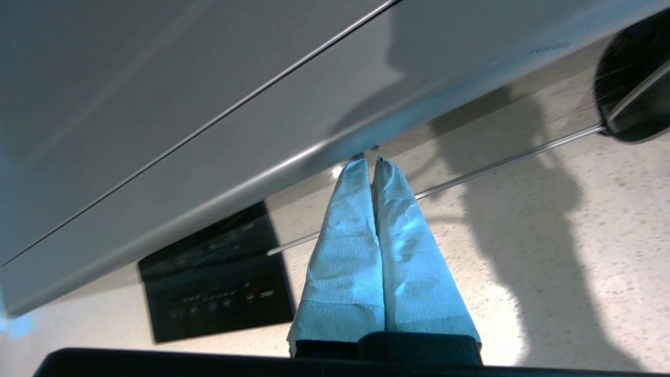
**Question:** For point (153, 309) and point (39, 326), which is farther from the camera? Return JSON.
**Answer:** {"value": "point (39, 326)"}

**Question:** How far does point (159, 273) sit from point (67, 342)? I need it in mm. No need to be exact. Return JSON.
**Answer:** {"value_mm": 398}

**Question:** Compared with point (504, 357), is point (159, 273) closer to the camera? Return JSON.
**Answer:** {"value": false}

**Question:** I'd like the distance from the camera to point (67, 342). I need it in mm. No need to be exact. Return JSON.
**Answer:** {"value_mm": 749}

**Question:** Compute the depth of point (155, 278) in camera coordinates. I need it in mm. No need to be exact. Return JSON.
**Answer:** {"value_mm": 588}

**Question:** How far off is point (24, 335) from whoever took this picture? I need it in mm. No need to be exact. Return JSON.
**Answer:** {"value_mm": 785}

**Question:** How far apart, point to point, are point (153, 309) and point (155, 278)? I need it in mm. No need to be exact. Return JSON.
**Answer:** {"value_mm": 58}

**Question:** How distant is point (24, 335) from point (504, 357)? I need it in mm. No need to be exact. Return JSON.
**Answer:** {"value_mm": 1032}

